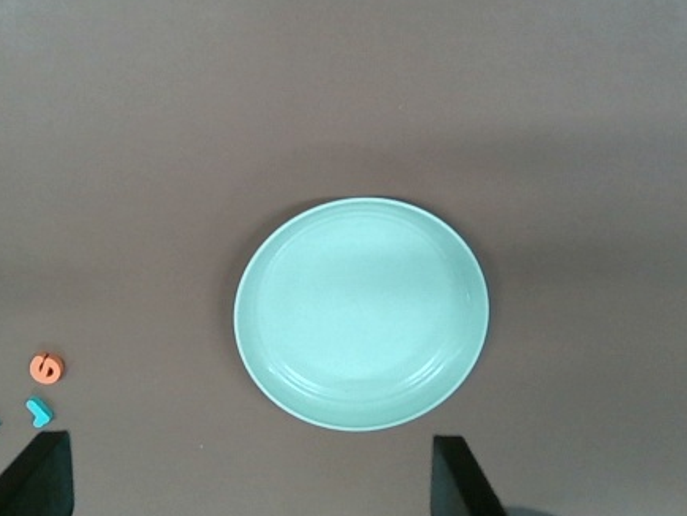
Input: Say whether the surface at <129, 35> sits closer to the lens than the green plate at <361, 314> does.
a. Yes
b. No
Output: a
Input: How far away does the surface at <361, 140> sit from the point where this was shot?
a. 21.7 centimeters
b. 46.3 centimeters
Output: b
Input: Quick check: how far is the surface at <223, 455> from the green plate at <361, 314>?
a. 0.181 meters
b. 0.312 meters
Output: a
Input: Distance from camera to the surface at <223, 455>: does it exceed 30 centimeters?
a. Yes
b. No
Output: a
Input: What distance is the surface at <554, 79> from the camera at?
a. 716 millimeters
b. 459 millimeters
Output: b
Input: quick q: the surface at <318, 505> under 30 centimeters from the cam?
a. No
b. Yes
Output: a
